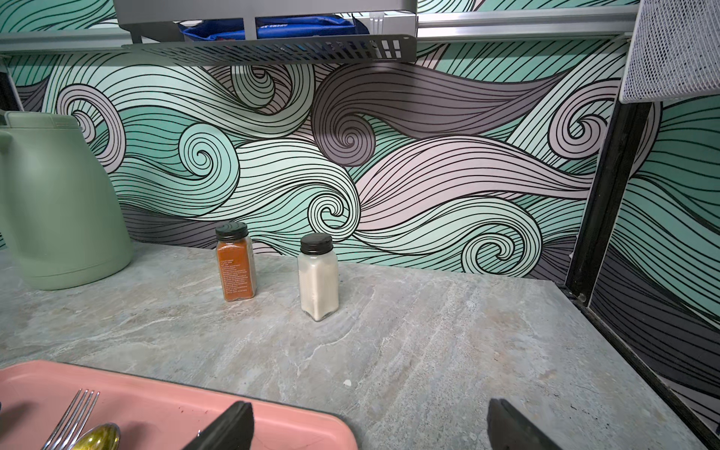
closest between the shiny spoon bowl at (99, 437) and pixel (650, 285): The shiny spoon bowl at (99, 437)
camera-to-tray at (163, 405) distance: 23.1 cm
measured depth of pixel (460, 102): 44.4 cm
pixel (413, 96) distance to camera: 45.3 cm
